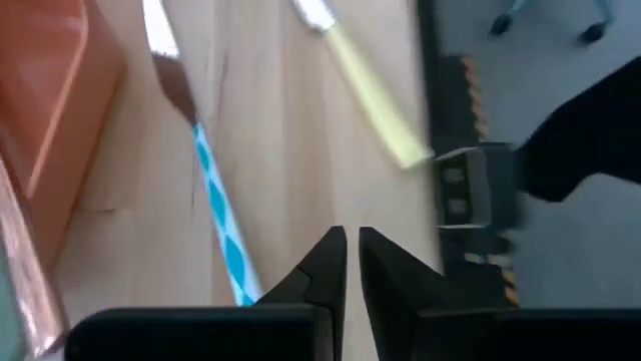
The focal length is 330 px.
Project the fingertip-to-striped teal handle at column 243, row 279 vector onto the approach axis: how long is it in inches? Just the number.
1.5
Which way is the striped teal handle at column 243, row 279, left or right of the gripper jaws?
left
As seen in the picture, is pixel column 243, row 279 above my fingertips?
no
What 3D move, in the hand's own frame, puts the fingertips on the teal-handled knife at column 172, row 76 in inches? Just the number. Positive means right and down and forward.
[-3.6, -2.0, 3.4]
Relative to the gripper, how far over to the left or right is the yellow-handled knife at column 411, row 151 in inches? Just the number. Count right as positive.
1.5
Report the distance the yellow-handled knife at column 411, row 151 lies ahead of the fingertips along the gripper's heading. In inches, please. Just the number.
3.0
